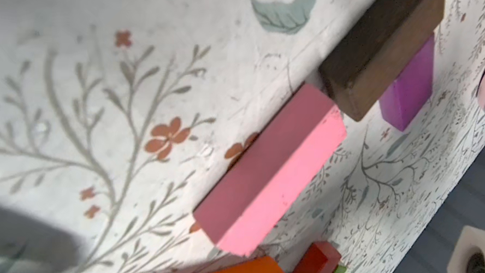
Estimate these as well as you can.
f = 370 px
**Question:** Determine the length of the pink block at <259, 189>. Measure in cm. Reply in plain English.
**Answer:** Judging from the image, the pink block at <259, 189> is about 5.9 centimeters long.

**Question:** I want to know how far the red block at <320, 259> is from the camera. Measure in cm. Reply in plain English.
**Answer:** Along the camera's viewing axis, the red block at <320, 259> is 23.7 centimeters out.

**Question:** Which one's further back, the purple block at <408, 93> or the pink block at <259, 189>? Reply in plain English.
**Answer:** Of the purple block at <408, 93> and the pink block at <259, 189>, the more distant from the viewpoint is the purple block.

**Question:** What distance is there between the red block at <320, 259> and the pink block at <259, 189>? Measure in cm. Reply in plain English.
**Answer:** distance from the red block at <320, 259> to the pink block at <259, 189> is roughly 13.8 centimeters

